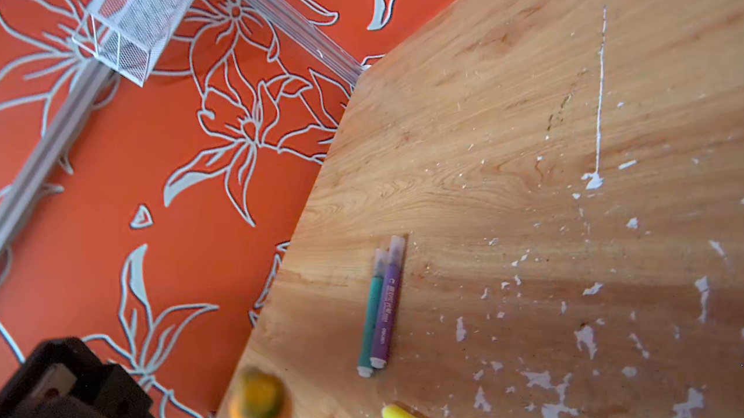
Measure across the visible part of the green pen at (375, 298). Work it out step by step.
Physical size ≈ 13.6 cm
Edges: (364, 377), (383, 249)
Size in the image = √((383 − 364)² + (377 − 249)²) = 129 px
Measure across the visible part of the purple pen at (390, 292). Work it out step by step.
Physical size ≈ 13.6 cm
Edges: (377, 368), (400, 236)
Size in the image = √((400 − 377)² + (368 − 236)²) = 134 px
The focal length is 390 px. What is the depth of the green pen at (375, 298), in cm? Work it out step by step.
Distance = focal length × physical size / size in the image = 390 × 13.6 / 129 = 41.1 cm
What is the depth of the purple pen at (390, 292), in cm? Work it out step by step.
Distance = focal length × physical size / size in the image = 390 × 13.6 / 134 = 39.6 cm
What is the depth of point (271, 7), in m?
0.817
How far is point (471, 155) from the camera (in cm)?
40.6
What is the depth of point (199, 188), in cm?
74.4
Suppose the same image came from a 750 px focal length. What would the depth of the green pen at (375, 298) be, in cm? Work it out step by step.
Distance = focal length × physical size / size in the image = 750 × 13.6 / 129 = 79.1 cm
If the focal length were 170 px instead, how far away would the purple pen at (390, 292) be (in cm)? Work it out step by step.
Distance = focal length × physical size / size in the image = 170 × 13.6 / 134 = 17.3 cm
